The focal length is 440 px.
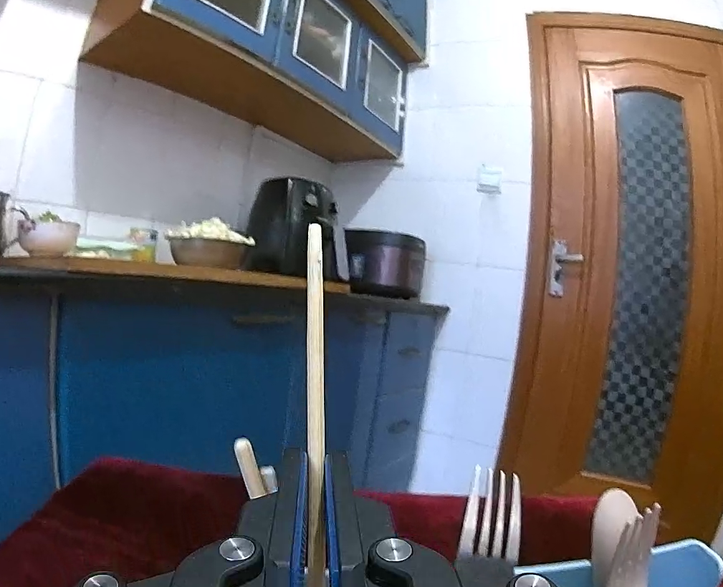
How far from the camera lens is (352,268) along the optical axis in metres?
1.366

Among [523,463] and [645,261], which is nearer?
[645,261]

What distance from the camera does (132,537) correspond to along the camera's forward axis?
0.255m

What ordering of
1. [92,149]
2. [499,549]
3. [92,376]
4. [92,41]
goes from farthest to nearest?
[92,149], [92,41], [92,376], [499,549]

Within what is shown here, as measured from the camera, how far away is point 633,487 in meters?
1.135

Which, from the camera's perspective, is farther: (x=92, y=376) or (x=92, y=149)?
(x=92, y=149)

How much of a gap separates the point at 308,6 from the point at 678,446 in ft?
5.606

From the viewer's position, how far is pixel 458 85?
1515 mm

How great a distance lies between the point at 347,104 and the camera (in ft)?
4.126

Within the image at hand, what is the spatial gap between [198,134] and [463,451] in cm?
132.8

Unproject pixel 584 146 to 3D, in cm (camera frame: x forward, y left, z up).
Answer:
(129.5, -74.8, 50.8)

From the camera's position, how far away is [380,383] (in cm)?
117.8

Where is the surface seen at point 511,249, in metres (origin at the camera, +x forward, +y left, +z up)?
(1.406, -0.498, 0.153)

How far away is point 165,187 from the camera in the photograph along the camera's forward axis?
109.8 centimetres

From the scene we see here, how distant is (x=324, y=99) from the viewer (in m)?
1.164

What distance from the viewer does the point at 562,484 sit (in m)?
1.253

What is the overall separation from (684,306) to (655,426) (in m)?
0.386

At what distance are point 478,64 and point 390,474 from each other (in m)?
1.501

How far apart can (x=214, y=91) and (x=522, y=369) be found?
1.246 meters

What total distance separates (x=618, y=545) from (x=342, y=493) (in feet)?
0.372

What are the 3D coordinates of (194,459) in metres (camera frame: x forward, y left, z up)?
(0.634, 0.265, -0.261)

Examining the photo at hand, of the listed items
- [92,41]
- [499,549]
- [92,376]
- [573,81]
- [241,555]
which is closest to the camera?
[241,555]

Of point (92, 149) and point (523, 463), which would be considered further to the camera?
point (523, 463)
